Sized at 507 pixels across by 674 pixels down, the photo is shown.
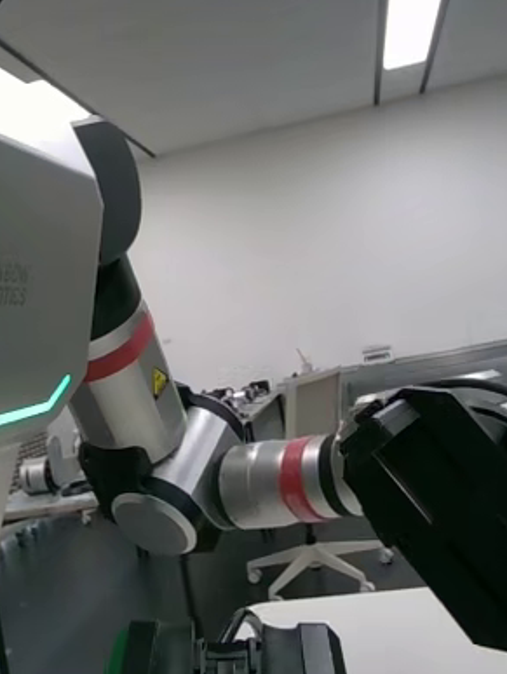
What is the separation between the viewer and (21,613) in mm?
3435

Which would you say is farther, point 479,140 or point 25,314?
point 479,140

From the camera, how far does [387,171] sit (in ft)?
17.115

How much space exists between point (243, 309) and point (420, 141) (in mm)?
1870

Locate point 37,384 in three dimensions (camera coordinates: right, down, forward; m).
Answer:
(-0.095, 0.020, 0.298)

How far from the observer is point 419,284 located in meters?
5.106

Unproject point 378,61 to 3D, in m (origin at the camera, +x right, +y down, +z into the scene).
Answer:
(0.827, -1.819, 4.463)

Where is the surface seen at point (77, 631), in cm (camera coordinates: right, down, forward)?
(-79.1, 132.2, 309.2)

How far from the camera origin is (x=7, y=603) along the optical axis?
361.9 centimetres

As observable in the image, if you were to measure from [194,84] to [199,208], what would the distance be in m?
1.340

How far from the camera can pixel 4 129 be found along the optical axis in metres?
0.247

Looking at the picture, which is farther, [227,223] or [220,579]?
[227,223]

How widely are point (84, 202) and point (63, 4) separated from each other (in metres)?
3.472

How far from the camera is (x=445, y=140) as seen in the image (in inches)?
201.05

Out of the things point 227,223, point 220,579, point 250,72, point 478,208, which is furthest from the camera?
point 227,223

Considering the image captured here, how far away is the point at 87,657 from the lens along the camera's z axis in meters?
2.809

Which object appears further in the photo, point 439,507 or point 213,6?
point 213,6

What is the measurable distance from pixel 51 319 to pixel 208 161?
5541 mm

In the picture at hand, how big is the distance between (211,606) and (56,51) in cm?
302.5

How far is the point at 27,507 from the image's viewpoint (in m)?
2.740

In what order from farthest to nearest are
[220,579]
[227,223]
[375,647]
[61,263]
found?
[227,223] → [220,579] → [375,647] → [61,263]

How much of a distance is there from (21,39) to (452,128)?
10.249 feet

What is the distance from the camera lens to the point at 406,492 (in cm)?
31.8
